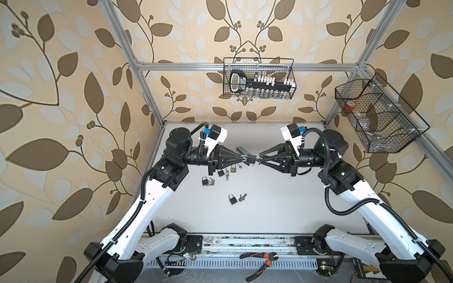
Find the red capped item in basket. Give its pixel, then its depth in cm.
(350, 105), 89.8 cm
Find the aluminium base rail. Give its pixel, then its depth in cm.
(274, 246), 76.1 cm
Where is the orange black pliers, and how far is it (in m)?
(270, 256), 0.714 m
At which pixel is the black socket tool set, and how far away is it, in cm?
(238, 81), 85.8 cm
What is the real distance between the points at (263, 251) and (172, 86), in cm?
99.1
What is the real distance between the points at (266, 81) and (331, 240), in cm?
70.1
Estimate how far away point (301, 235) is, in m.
0.781
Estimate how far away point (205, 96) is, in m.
1.096
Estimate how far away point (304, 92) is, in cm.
107.8
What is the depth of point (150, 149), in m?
1.155
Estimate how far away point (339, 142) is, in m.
0.448
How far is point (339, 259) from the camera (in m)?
0.716
